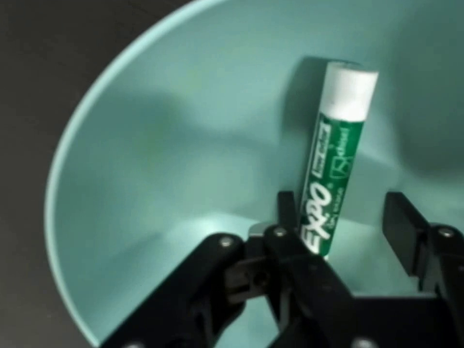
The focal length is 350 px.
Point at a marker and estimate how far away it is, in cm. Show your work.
Position in the image: (336, 150)
Endpoints: (309, 153), (353, 164)
Apparent size = √((353 - 309)² + (164 - 153)²) = 45 px
Physical size ≈ 1.8 cm
Depth = focal length · physical size / apparent size = 350 · 1.8 / 45 = 14.0 cm
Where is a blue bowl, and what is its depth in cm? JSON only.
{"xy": [121, 159], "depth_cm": 10.9}
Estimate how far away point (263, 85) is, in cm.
13.6
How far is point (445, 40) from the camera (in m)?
0.101
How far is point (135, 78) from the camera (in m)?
0.085
